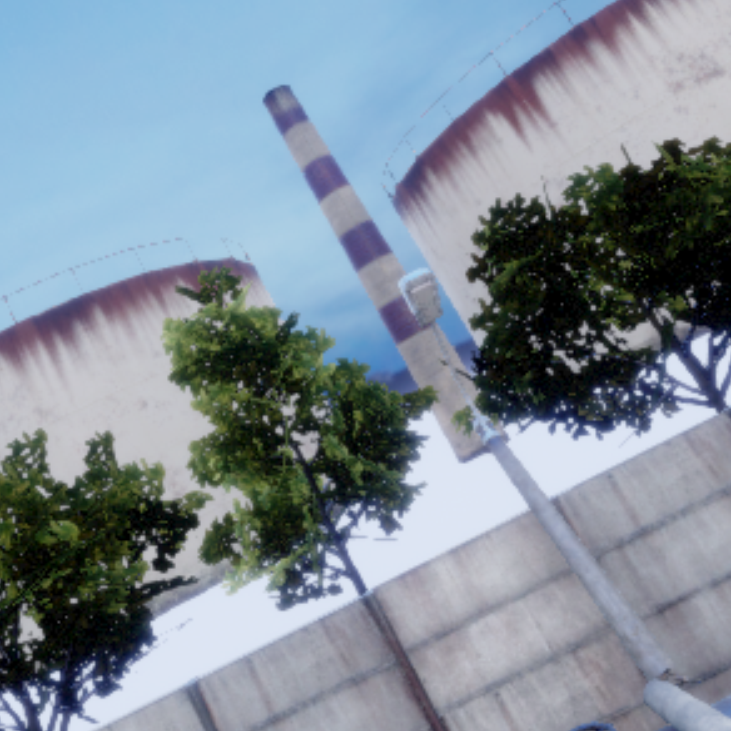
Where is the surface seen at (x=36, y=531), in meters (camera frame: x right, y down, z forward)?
(-5.86, 2.95, 13.51)

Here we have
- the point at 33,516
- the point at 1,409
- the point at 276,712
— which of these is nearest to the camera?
the point at 276,712

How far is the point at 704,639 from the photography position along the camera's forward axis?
1246 cm

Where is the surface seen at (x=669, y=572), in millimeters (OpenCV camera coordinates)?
(3957, 2779, 12531)

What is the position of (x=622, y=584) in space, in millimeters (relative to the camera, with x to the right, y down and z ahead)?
(3332, 2974, 12473)

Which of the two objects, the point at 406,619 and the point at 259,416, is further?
the point at 259,416

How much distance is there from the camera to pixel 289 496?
65.4 feet

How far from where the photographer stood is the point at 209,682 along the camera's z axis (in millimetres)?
11811

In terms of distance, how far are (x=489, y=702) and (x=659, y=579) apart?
2902 mm

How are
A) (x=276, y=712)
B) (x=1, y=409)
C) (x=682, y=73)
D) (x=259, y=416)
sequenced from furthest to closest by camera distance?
(x=682, y=73) > (x=1, y=409) > (x=259, y=416) > (x=276, y=712)

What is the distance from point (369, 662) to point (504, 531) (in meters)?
2.67

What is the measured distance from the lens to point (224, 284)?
18.8 metres

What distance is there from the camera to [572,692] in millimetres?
12269

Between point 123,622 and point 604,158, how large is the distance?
76106 mm

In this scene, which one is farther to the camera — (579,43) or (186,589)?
(579,43)

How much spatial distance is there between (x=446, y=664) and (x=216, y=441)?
295 inches

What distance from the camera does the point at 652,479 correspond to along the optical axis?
12654 mm

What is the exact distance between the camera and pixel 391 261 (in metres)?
73.8

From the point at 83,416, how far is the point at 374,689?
222ft

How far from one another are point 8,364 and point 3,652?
65.5 metres

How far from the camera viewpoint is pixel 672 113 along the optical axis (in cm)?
7978

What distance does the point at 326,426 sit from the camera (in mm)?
18543

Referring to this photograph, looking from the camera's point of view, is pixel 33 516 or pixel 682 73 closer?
pixel 33 516
